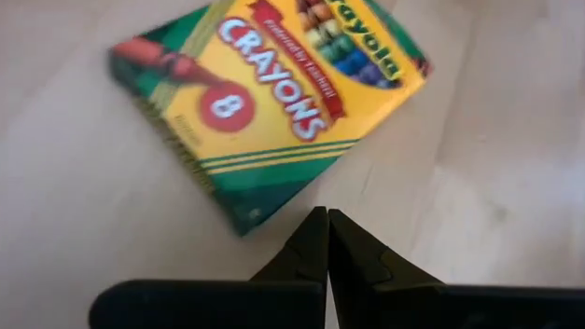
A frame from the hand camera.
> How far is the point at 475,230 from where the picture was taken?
6.0 in.
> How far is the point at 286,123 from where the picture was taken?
4.7 in.
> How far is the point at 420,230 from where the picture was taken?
5.5 in.
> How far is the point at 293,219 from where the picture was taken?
4.8 in.
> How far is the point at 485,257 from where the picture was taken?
6.0 in.
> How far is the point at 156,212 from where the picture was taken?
4.3 in.
